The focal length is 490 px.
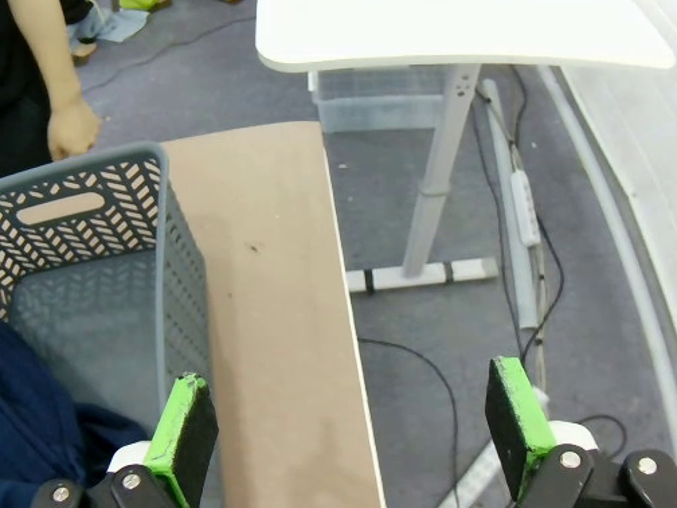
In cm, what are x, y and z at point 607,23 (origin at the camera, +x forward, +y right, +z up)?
(58.0, 38.6, 34.0)

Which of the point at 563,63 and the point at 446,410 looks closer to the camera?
the point at 563,63

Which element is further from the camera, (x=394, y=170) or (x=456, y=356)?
(x=394, y=170)

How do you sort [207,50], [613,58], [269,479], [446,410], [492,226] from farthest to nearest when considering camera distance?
[207,50]
[492,226]
[446,410]
[613,58]
[269,479]

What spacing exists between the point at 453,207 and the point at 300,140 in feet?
2.811

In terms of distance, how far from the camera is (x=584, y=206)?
51.45 inches

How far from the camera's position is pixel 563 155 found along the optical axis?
140.9 centimetres

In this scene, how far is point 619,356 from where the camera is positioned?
1065 millimetres

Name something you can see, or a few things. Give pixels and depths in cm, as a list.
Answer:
- basket (79, 274): 42.6 cm

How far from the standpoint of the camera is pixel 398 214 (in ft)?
4.218

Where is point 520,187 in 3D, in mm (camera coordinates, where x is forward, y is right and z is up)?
(1233, 483, 180)

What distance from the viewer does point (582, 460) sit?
8.3cm

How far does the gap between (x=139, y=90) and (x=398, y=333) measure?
1191 mm

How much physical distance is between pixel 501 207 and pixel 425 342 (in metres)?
0.456

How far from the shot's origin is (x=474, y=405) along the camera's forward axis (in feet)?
3.342

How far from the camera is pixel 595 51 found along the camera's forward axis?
53.7 centimetres

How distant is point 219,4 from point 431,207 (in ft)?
4.669

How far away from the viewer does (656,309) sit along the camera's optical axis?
108.7 centimetres
